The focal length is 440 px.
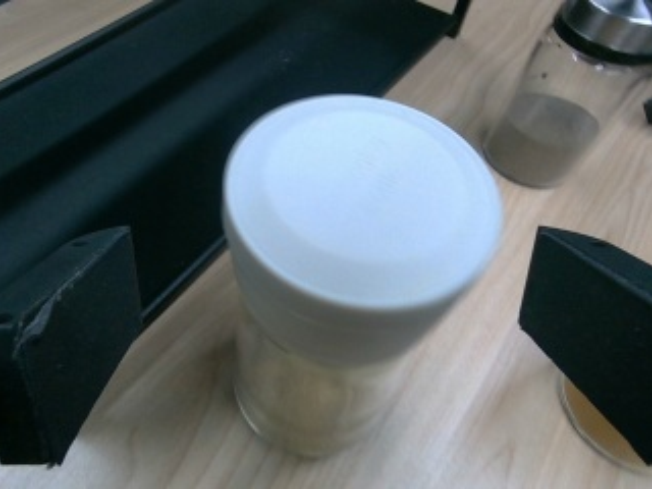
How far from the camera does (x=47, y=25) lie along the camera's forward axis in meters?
0.320

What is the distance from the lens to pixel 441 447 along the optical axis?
172mm

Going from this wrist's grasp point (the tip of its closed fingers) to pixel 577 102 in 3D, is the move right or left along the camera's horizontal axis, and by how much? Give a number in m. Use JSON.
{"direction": "right", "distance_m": 0.136}

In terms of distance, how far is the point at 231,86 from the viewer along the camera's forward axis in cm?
28.5

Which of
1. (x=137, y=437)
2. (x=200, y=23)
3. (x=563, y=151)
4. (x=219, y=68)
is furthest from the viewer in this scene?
(x=200, y=23)

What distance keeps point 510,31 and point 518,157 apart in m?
0.174

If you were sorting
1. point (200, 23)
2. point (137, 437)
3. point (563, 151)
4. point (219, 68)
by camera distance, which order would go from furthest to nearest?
point (200, 23), point (219, 68), point (563, 151), point (137, 437)

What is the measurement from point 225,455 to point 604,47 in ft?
0.851

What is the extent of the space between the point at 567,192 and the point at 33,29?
396mm

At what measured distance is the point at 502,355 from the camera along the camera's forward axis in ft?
0.659

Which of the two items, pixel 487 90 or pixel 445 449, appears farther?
pixel 487 90

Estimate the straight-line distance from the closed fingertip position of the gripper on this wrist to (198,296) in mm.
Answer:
103

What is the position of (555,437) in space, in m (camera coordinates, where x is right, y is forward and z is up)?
(0.091, 0.182, -0.077)

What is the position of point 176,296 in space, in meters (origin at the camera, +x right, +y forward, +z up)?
(-0.067, 0.194, -0.023)

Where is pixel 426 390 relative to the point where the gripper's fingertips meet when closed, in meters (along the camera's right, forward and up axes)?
(0.039, 0.073, -0.054)

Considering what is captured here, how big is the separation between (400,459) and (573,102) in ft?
0.690

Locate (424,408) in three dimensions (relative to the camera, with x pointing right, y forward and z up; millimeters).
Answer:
(39, 181, -66)

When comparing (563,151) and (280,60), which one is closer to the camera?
(563,151)

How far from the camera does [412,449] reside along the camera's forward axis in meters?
0.170

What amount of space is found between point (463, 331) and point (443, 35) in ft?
0.854

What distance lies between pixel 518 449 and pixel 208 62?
0.934 feet

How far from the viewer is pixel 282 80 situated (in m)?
0.294

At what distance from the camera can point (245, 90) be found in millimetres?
283

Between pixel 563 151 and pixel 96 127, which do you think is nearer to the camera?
pixel 96 127

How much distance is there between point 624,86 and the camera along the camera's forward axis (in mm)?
243

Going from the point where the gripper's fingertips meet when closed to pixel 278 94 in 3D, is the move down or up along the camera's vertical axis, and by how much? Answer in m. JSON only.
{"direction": "up", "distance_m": 0.104}

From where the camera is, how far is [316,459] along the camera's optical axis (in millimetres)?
164
